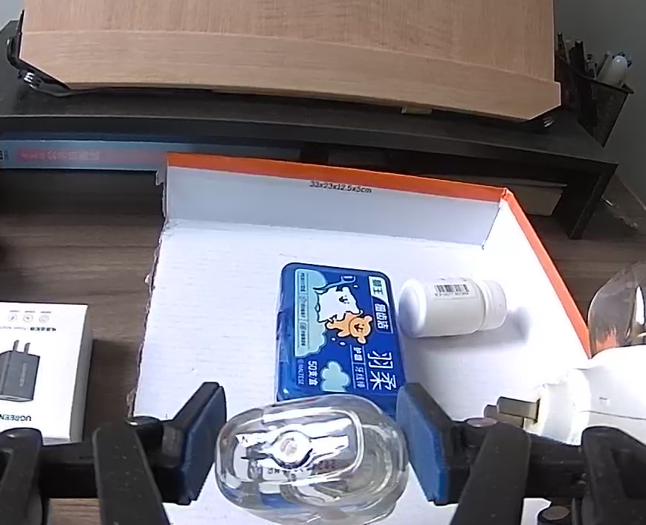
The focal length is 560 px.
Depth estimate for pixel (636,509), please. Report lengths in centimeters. Pixel (636,509) sits about 6.5 cm away.
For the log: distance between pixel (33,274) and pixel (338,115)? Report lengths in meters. 0.208 m or so.
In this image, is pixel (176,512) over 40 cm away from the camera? Nope.
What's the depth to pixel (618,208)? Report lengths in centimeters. Looks like 48.4 cm.
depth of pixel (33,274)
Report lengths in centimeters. 29.3 cm.
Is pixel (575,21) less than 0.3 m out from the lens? Nope.
